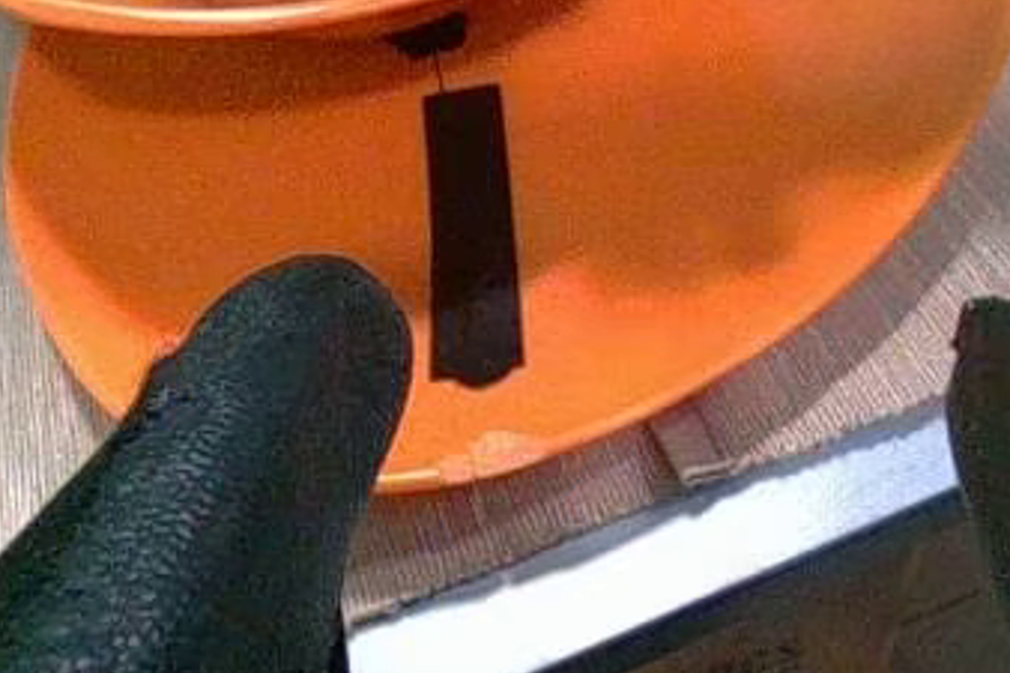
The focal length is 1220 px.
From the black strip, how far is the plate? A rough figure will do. ~7 cm.
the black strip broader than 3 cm Nope.
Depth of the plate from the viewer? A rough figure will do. ~25 cm.
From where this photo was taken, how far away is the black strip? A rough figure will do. ~24 cm.
